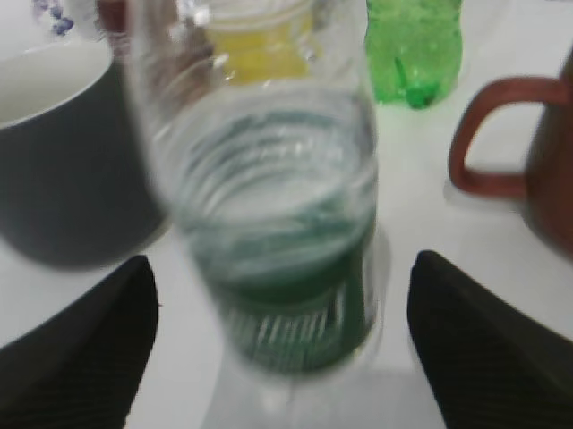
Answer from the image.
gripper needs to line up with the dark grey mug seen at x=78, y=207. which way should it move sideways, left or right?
Left.

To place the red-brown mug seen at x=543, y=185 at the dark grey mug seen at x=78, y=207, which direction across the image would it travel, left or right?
Left.

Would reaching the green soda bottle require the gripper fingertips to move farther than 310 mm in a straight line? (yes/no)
No.

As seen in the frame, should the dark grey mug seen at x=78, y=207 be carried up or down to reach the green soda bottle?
Up.

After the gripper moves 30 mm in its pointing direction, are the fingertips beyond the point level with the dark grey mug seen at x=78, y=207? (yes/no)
No.

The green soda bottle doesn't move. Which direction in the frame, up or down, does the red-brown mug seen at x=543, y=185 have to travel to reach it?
Up.

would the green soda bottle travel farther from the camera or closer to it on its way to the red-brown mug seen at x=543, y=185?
Closer.

